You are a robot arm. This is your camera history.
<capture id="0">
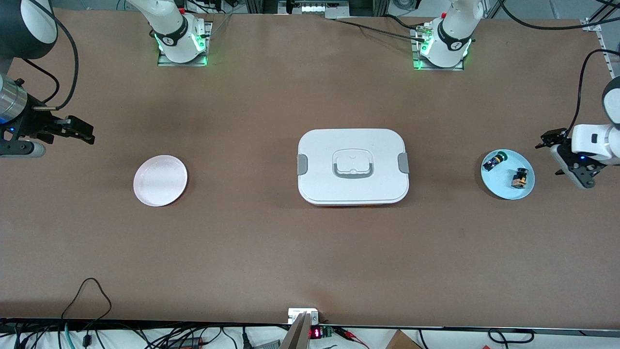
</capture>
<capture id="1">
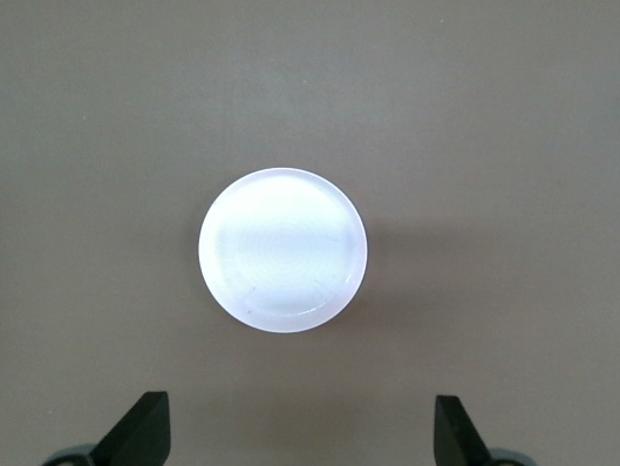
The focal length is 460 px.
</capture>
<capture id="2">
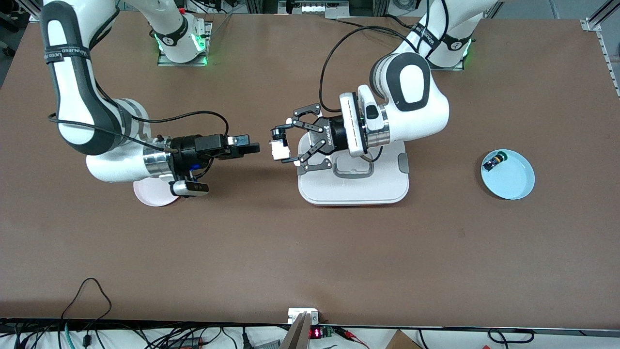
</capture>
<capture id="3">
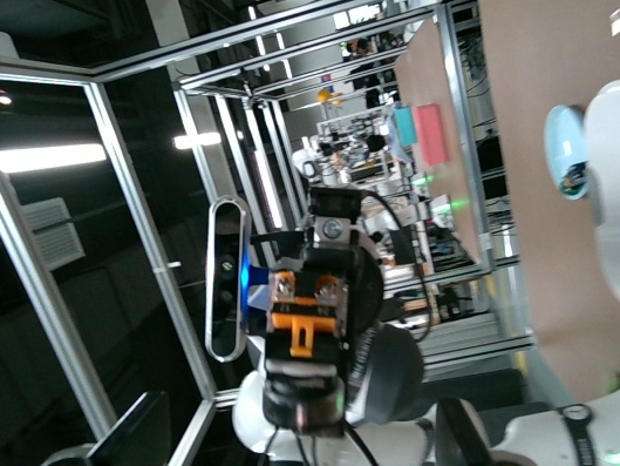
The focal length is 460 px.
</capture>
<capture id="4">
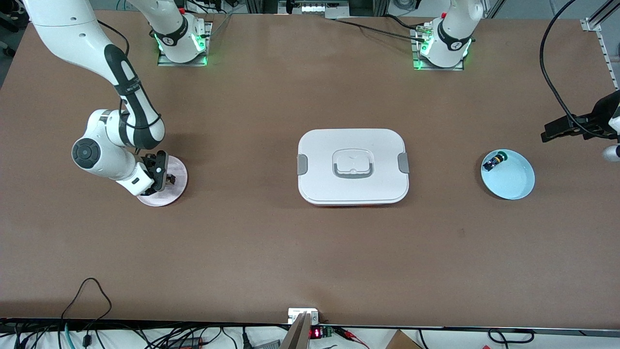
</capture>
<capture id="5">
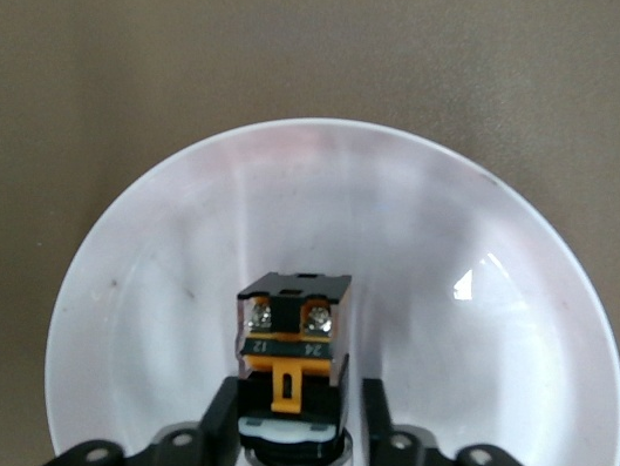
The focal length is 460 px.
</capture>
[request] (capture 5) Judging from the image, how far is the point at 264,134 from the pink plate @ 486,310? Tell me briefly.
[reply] About 8.8 cm apart.
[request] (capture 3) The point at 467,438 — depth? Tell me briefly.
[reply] I'd estimate 11.6 cm.
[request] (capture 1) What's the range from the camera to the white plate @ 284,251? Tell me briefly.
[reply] It's roughly 51.3 cm from the lens.
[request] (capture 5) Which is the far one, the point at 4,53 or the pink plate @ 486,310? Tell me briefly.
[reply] The point at 4,53 is further.
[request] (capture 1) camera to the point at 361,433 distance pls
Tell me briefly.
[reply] Somewhere near 54.9 cm.
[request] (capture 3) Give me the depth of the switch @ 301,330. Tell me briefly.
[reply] The camera is 28.4 cm from the switch @ 301,330.
